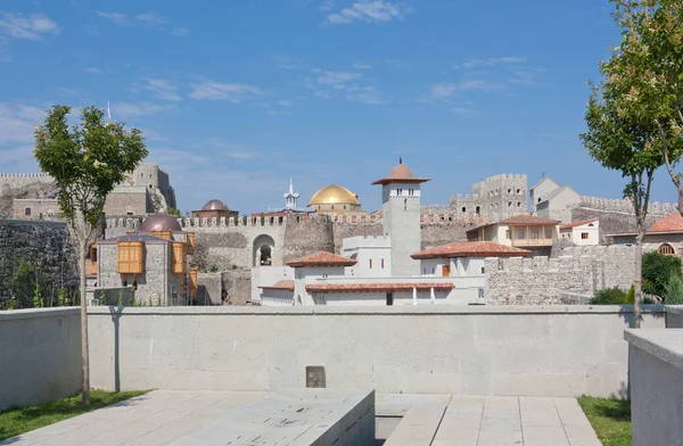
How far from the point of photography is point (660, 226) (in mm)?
37562

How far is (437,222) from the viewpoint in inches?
2223

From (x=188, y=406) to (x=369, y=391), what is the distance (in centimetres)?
231

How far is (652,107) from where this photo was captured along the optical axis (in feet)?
24.2

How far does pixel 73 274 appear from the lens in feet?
54.3

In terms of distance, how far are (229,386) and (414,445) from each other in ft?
11.8

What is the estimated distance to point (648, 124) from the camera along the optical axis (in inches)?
330

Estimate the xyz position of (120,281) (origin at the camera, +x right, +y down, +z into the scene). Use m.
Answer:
(-7.67, 2.03, 27.08)

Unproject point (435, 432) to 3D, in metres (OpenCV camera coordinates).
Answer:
(0.86, 1.92, 7.15)

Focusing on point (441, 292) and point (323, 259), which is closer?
point (441, 292)

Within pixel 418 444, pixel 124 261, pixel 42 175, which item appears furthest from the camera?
pixel 42 175

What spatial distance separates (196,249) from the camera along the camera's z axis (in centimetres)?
5678

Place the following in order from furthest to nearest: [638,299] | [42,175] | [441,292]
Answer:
[42,175] → [441,292] → [638,299]

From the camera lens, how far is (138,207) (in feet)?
203

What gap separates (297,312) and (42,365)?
9.93 feet

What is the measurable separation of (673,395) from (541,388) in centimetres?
484

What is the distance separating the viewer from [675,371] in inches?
170

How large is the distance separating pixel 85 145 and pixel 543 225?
42061 millimetres

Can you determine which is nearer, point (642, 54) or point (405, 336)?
point (642, 54)

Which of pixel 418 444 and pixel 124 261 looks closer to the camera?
pixel 418 444

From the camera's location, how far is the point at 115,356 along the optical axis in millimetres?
9938

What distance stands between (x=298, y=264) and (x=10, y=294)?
22428 millimetres

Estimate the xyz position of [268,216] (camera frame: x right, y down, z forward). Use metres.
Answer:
(-5.46, -0.47, 58.12)
